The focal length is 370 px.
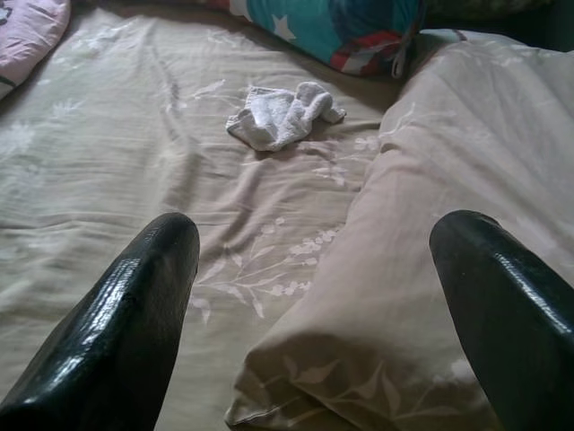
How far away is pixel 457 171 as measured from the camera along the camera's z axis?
38.7cm

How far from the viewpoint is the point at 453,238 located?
0.093 metres

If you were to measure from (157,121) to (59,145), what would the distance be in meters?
0.148

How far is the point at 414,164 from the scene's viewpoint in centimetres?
40.1

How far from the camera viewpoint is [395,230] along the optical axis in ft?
1.099

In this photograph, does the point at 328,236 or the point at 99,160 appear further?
the point at 99,160

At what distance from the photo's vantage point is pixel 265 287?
412 millimetres

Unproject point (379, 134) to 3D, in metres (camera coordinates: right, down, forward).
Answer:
(0.133, -0.125, 0.544)

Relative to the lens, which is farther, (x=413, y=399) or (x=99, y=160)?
(x=99, y=160)

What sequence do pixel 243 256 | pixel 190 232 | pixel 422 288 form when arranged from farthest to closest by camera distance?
pixel 243 256
pixel 422 288
pixel 190 232

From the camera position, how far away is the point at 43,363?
2.16 inches

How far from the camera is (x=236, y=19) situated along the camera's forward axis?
838mm

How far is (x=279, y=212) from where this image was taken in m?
0.490

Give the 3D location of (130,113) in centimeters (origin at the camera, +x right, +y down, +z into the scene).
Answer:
(-27.2, -17.6, 60.8)

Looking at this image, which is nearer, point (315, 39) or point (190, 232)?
point (190, 232)

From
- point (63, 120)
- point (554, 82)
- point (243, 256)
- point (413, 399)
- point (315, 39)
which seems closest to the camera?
point (413, 399)

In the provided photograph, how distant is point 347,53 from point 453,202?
411 millimetres

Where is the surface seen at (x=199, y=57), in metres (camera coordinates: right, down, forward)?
(-0.188, -0.329, 0.737)

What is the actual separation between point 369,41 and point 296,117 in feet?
0.635

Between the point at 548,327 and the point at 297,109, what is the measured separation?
1.904ft

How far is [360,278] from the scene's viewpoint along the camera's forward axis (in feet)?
0.987

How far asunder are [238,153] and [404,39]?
36.5cm

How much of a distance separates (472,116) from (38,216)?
1.843 ft
